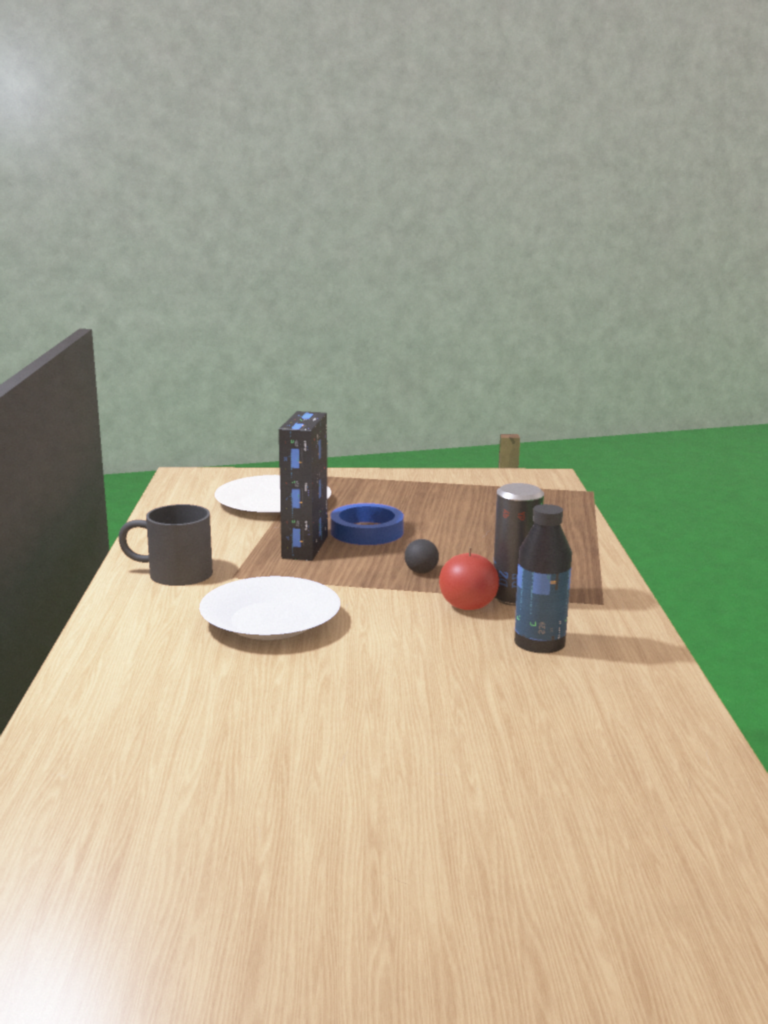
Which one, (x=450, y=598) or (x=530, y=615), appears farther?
(x=450, y=598)

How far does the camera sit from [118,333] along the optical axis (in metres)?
4.207

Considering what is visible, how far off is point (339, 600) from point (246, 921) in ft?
1.618

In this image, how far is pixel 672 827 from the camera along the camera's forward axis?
2.774 ft

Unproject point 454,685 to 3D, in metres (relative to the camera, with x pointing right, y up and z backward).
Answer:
(0.069, -0.171, -1.059)

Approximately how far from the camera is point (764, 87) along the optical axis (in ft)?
15.364

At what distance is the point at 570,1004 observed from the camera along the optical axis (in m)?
0.672

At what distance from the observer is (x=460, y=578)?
1.194m

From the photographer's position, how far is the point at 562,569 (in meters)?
1.099

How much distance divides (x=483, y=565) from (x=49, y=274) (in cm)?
331.2

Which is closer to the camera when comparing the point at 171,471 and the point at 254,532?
the point at 254,532

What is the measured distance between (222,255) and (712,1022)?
3896 mm

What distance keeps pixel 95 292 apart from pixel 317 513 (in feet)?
10.057

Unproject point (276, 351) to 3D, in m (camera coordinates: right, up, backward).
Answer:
(-0.441, 0.658, -4.417)

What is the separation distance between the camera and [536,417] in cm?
487.1

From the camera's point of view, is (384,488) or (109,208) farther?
(109,208)

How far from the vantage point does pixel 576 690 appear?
3.451ft
